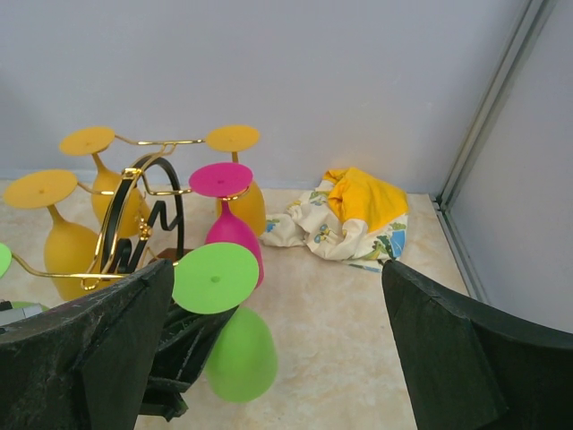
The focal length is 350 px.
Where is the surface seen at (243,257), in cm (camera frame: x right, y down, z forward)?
(-3.8, 3.5, 31.5)

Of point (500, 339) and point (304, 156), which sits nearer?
point (500, 339)

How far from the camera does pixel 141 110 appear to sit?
2.366 feet

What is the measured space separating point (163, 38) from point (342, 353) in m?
0.619

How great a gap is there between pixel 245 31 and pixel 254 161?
0.911 feet

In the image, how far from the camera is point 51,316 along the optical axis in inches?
3.36

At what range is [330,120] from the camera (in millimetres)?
729

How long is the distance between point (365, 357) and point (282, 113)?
485 mm

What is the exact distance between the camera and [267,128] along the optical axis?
0.746 meters

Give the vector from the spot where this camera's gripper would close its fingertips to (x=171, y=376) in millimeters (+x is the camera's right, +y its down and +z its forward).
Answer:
(-90, 109, 134)

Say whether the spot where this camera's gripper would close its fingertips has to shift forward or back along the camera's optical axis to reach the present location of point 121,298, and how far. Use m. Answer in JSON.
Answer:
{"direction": "back", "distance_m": 0.047}

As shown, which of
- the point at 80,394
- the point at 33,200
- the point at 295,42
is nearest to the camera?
the point at 80,394

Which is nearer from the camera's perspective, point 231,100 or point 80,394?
point 80,394

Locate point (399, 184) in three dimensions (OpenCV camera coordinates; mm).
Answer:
(273, -79, 844)

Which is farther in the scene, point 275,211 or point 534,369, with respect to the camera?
point 275,211

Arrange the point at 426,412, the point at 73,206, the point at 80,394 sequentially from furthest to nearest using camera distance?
the point at 73,206 > the point at 426,412 > the point at 80,394

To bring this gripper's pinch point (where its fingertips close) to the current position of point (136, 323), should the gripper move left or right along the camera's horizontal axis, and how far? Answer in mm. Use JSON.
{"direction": "left", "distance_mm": 44}

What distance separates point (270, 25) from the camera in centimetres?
60.2

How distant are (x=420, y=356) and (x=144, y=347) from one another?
0.090 m

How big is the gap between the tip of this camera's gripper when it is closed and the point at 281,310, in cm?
47.2

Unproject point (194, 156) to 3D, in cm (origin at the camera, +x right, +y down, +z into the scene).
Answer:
(-20.8, -14.0, 79.7)

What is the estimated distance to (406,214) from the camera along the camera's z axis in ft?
2.334

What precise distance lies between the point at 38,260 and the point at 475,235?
868 millimetres

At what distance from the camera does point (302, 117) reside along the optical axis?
2.386 feet

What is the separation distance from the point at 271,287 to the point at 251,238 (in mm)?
193

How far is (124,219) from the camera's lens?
0.380 metres

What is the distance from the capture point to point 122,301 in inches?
4.03
